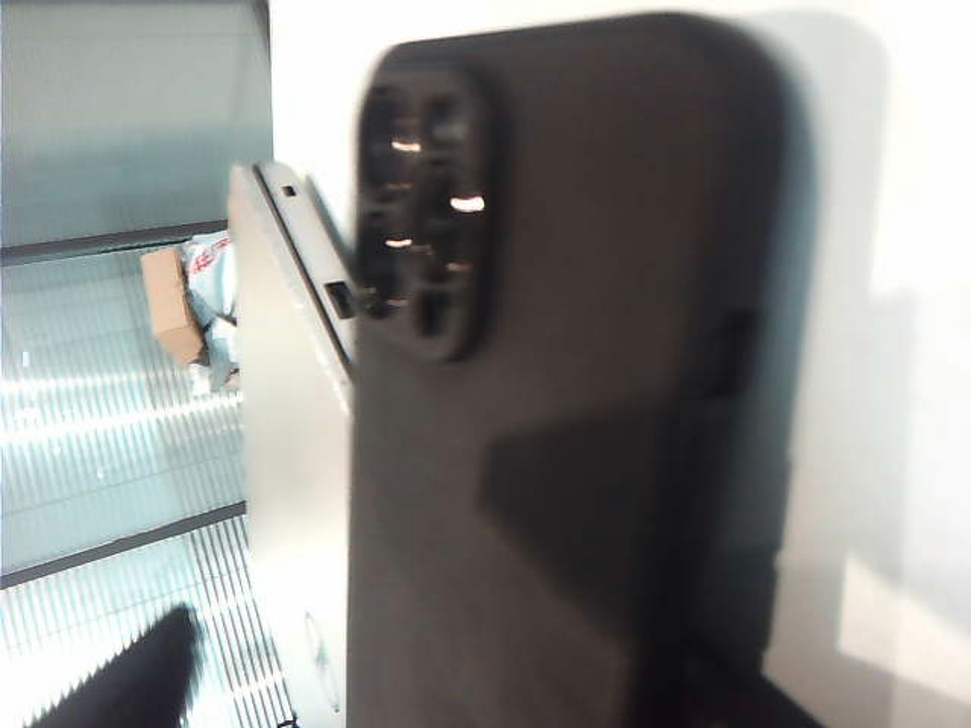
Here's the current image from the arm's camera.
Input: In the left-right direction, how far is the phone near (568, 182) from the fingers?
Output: right: 0.017 meters
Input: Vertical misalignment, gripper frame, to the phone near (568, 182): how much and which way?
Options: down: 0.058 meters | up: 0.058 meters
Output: up: 0.058 meters
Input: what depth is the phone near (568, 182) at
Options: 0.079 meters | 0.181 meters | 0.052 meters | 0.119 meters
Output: 0.079 meters
